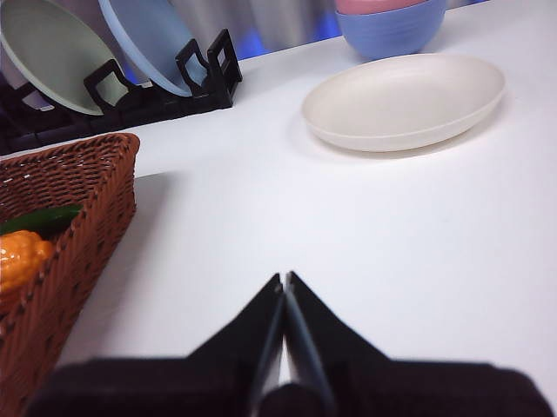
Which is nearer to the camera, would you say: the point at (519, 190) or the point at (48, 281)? the point at (48, 281)
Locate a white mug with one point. not visible
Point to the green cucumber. (43, 218)
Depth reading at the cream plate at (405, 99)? 0.441 m
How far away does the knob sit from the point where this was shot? not in this picture
